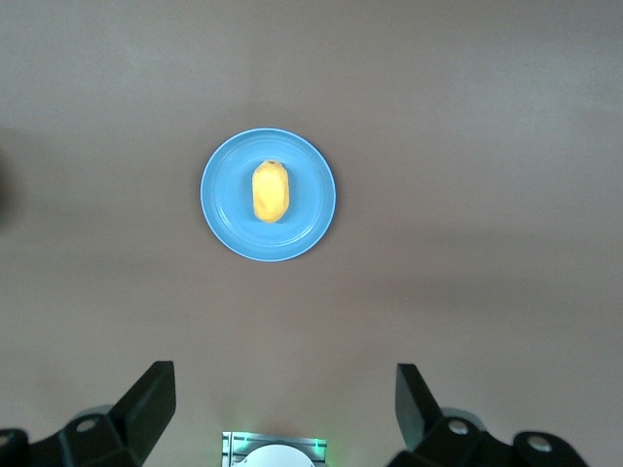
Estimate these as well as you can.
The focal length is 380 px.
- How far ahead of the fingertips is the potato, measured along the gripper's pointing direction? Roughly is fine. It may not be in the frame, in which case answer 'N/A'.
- 36 centimetres along the approach axis.
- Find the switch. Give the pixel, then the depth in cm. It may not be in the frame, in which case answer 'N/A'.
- N/A
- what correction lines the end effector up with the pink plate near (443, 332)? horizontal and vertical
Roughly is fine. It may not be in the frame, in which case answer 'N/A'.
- N/A
